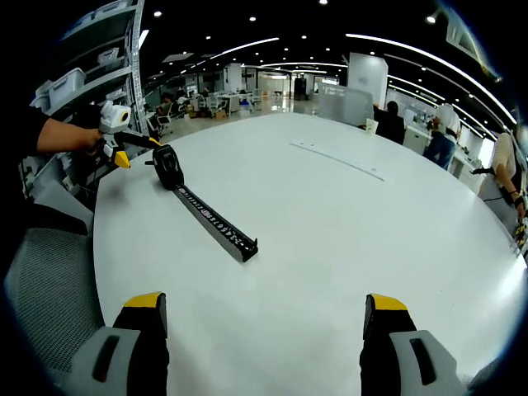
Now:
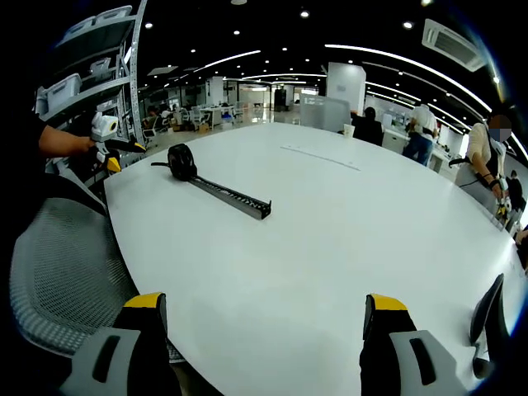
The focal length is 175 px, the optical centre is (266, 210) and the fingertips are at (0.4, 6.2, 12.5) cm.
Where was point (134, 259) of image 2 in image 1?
[111, 279]
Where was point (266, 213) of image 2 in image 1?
[250, 254]
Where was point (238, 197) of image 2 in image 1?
[220, 224]
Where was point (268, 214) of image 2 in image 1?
[254, 253]
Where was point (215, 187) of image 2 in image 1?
[198, 204]
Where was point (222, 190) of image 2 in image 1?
[204, 210]
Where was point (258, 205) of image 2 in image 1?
[241, 240]
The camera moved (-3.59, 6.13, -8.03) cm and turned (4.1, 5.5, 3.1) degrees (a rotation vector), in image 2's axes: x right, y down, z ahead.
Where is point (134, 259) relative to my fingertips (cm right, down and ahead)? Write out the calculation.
Same point in image 1: (111, 279)
Lens distortion: too large to triangulate
Depth by eye: about 19.5 cm
Right of the camera: about -19.1 cm
Down from the camera: about 7.2 cm
From the fingertips = (right, down, depth) - fingertips = (-19.1, 7.2, 19.5) - (0.4, 6.2, 12.5) = (-19.5, 1.0, 7.0) cm
Would closing now pinch that exact spot? no
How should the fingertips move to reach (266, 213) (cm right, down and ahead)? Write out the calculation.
Same point in image 1: (250, 254)
Lens distortion: small
Corrected for the turn = (250, 254) rotated by (-4.1, -5.5, -3.1) degrees = (235, 270)
Disparity in y = 270 - 213 = 57 px
Pixels from centre = 270 - 210 = 60 px
Depth = (focal length * move down - pixels from centre * move ahead) / disparity = (175 * 6.13 - 60 * (-8.03)) / 57 = (1072.75 - (-481.8)) / 57 = 1554.55 / 57 = 27.3 cm
Right of the camera = (x - centre x) * depth / focal length = (266 - 266) * 27.3 / 175 = 0.0 cm
Down from the camera = (y - centre y) * depth / focal length = (213 - 210) * 27.3 / 175 = 0.5 cm
From the fingertips = (right, down, depth) - fingertips = (0.0, 0.5, 27.3) - (0.4, 6.2, 12.5) = (-0.4, -5.7, 14.8) cm
Would closing now pinch that exact spot? no
